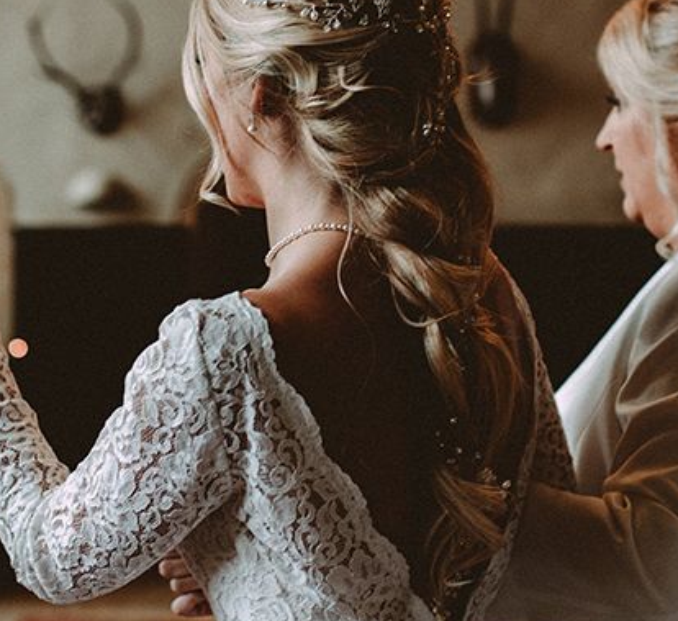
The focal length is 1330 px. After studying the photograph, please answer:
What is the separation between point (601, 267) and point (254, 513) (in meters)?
4.96

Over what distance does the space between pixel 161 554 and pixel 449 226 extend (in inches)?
16.4

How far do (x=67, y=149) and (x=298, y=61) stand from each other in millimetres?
5303

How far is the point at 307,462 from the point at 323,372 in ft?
0.27

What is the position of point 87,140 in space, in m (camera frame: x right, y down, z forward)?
(-1.19, -0.81, 6.37)

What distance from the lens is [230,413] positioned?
3.94 ft

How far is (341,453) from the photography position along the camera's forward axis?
1.24 m

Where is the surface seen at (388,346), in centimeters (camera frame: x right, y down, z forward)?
(5, 3, 127)

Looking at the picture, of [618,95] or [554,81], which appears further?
[554,81]

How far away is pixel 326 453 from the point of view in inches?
48.5

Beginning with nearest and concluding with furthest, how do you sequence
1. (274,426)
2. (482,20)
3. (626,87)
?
(274,426)
(626,87)
(482,20)

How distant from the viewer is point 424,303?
4.16 ft

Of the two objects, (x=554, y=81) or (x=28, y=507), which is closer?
(x=28, y=507)

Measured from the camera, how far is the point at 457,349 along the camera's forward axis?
4.25 feet

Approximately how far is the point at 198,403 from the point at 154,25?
5.41 meters

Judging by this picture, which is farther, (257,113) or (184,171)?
(184,171)

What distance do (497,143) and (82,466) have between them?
17.1 ft

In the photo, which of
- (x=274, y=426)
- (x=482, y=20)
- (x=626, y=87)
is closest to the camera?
(x=274, y=426)

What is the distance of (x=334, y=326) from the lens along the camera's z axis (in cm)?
124

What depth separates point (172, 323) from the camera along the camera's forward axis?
1.21 m

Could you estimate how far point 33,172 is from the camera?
6.38 m

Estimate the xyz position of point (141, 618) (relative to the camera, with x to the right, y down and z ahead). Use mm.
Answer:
(-824, 1289, 5721)

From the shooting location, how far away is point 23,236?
20.8 ft
